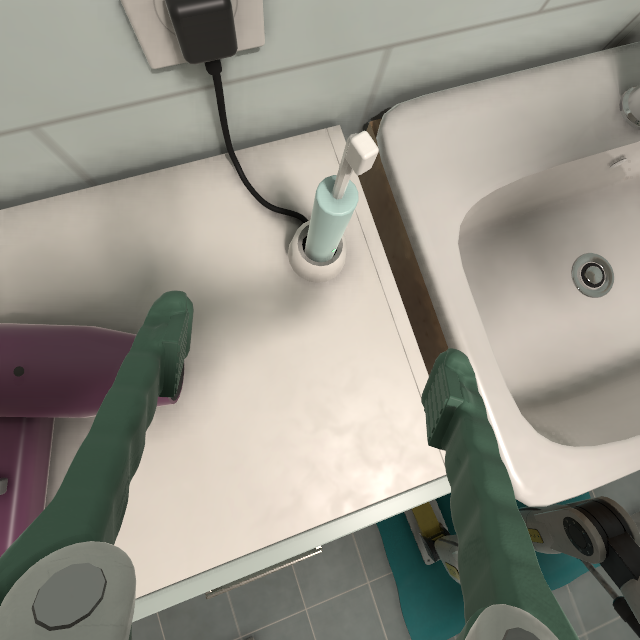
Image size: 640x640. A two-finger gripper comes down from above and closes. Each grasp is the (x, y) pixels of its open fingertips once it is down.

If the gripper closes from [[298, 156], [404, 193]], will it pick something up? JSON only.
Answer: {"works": true}

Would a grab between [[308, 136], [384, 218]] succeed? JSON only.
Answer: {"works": true}

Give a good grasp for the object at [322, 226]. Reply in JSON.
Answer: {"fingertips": [[319, 166], [382, 188]]}

